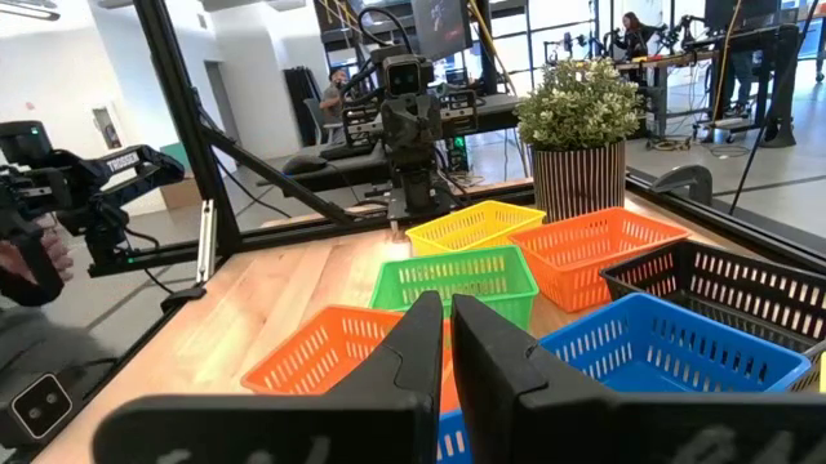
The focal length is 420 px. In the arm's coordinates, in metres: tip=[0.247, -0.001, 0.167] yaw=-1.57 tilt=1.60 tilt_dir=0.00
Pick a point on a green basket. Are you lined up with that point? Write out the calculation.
Green basket: pixel (485, 272)
Going straight down, the gripper lands: below the picture
Offset right in the picture ≈ 0.042 m
Offset up in the picture ≈ 0.302 m
Picture right, in the arm's axes = (cos(yaw), sin(yaw)) = (cos(-1.57), sin(-1.57)) = (0.001, -1.000)
Picture up, in the arm's axes = (-sin(yaw), cos(yaw)) = (1.000, 0.001)
Move = offset right × picture right + offset up × picture up = 0.042 × (0.001, -1.000) + 0.302 × (1.000, 0.001) = (0.302, -0.042) m
Target = tip + move = (0.247, -0.001) + (0.302, -0.042) = (0.549, -0.043) m
Distance to move = √(0.302² + (-0.042)²) = 0.305 m
Lined up (within 0.02 m)? 0.305 ≥ 0.02, so no
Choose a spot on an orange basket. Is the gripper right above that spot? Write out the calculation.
Orange basket: pixel (577, 245)
Going straight down, the gripper lands: below the picture
Offset right in the picture ≈ 0.161 m
Offset up in the picture ≈ 0.370 m
Picture right, in the arm's axes = (cos(yaw), sin(yaw)) = (cos(-1.57), sin(-1.57)) = (0.001, -1.000)
Picture up, in the arm's axes = (-sin(yaw), cos(yaw)) = (1.000, 0.001)
Move = offset right × picture right + offset up × picture up = 0.161 × (0.001, -1.000) + 0.370 × (1.000, 0.001) = (0.370, -0.161) m
Target = tip + move = (0.247, -0.001) + (0.370, -0.161) = (0.617, -0.162) m
Distance to move = √(0.370² + (-0.161)²) = 0.404 m
Lined up (within 0.02 m)? 0.404 ≥ 0.02, so no
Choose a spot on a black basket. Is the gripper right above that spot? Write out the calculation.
Black basket: pixel (762, 297)
Going straight down, the gripper lands: below the picture
Offset right in the picture ≈ 0.260 m
Offset up in the picture ≈ 0.217 m
Picture right, in the arm's axes = (cos(yaw), sin(yaw)) = (cos(-1.57), sin(-1.57)) = (0.001, -1.000)
Picture up, in the arm's axes = (-sin(yaw), cos(yaw)) = (1.000, 0.001)
Move = offset right × picture right + offset up × picture up = 0.260 × (0.001, -1.000) + 0.217 × (1.000, 0.001) = (0.217, -0.260) m
Target = tip + move = (0.247, -0.001) + (0.217, -0.260) = (0.464, -0.261) m
Distance to move = √(0.217² + (-0.260)²) = 0.339 m
Lined up (within 0.02 m)? 0.339 ≥ 0.02, so no
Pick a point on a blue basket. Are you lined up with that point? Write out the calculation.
Blue basket: pixel (647, 347)
Going straight down, the gripper lands: below the picture
Offset right in the picture ≈ 0.146 m
Offset up in the picture ≈ 0.181 m
Picture right, in the arm's axes = (cos(yaw), sin(yaw)) = (cos(-1.57), sin(-1.57)) = (0.001, -1.000)
Picture up, in the arm's axes = (-sin(yaw), cos(yaw)) = (1.000, 0.001)
Move = offset right × picture right + offset up × picture up = 0.146 × (0.001, -1.000) + 0.181 × (1.000, 0.001) = (0.181, -0.146) m
Target = tip + move = (0.247, -0.001) + (0.181, -0.146) = (0.428, -0.147) m
Distance to move = √(0.181² + (-0.146)²) = 0.233 m
Lined up (within 0.02 m)? 0.233 ≥ 0.02, so no
